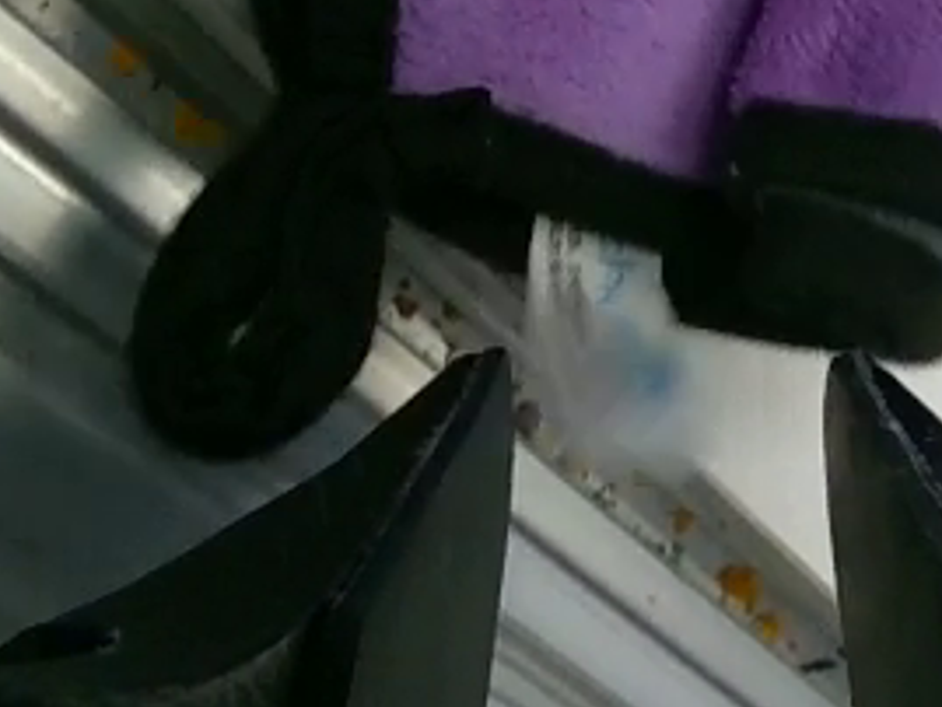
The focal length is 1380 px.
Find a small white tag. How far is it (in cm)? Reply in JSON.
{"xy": [607, 362], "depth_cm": 16.9}
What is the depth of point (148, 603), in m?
0.081
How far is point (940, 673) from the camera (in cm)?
8.7
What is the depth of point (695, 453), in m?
0.198
